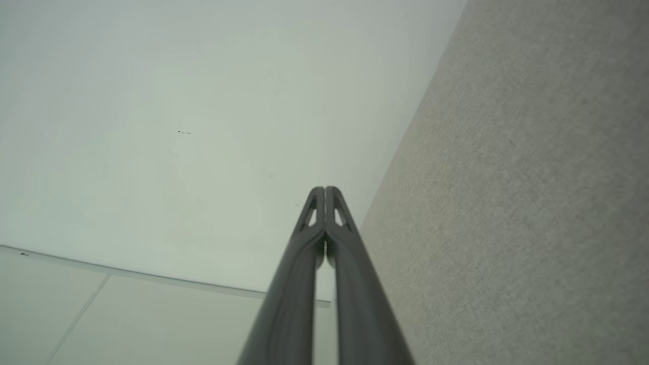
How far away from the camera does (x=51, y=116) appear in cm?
58.6

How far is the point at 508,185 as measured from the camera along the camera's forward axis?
17.9 centimetres

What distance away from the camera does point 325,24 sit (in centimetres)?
51.2

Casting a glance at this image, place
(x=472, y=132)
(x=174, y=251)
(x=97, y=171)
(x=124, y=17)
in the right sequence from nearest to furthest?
(x=472, y=132) < (x=124, y=17) < (x=97, y=171) < (x=174, y=251)

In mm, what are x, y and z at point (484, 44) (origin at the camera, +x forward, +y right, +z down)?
(237, 159, -133)

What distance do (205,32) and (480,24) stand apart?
1.720ft

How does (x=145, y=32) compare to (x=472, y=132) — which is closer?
(x=472, y=132)

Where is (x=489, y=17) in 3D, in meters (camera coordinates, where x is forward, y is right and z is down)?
(0.238, 0.165, -0.161)

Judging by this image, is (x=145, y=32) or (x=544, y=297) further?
(x=145, y=32)

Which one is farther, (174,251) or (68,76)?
(174,251)

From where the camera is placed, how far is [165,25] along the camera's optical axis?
0.518 m

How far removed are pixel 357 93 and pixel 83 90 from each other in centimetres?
66.5

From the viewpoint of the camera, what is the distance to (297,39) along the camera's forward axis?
531 mm

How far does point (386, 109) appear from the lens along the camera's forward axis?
0.612 metres

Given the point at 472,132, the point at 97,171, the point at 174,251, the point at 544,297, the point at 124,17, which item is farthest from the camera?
the point at 174,251

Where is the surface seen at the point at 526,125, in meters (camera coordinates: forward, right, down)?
(0.173, 0.146, -0.039)

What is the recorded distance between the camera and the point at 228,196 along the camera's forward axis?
2.593 feet

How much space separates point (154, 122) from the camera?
2.133 ft

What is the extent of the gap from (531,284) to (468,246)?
58 millimetres

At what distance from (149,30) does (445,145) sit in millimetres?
640

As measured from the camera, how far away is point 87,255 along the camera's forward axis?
85.7 centimetres

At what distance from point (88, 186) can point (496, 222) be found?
38.44 inches

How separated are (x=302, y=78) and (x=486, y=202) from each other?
49.2cm
